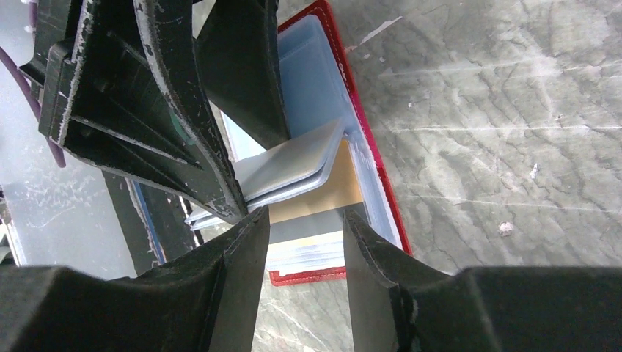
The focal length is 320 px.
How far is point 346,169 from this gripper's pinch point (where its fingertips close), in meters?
0.042

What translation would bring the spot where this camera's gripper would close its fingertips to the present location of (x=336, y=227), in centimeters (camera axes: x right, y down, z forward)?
(1.7, 1.1, 3.0)

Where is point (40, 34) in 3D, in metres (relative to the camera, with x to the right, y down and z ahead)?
(-0.095, -0.048, 0.109)

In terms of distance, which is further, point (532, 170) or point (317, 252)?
point (317, 252)

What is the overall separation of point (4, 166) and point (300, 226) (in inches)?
25.28

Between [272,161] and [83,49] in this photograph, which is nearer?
[83,49]

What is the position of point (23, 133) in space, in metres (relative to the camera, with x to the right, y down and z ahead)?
(-0.437, -0.062, 0.470)

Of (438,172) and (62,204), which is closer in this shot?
(438,172)

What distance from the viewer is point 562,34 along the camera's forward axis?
12.8 cm

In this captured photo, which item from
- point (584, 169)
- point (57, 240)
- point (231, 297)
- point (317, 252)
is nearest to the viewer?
point (231, 297)

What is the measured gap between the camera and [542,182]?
0.139 meters

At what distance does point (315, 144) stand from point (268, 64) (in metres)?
0.047

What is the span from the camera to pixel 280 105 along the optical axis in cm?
17.6

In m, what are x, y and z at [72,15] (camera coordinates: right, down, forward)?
(-0.078, -0.050, 0.100)

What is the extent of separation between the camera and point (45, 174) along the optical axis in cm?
44.4

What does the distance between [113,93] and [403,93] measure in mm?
131

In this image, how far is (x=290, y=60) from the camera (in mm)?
185

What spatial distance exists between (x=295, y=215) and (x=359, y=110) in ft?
0.234

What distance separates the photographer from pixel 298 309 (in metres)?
0.229

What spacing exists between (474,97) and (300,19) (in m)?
0.103

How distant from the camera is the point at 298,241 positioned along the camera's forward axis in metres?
0.189

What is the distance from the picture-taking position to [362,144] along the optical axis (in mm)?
178

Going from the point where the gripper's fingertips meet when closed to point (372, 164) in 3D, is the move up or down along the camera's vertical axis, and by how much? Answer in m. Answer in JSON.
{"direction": "up", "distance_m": 0.024}

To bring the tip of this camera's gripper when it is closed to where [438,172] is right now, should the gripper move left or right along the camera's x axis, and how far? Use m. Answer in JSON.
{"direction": "right", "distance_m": 0.068}

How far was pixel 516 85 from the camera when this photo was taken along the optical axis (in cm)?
13.9

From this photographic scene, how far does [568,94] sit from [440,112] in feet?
0.167

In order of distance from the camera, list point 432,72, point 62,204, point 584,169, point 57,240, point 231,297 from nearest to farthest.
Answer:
1. point 231,297
2. point 584,169
3. point 432,72
4. point 62,204
5. point 57,240
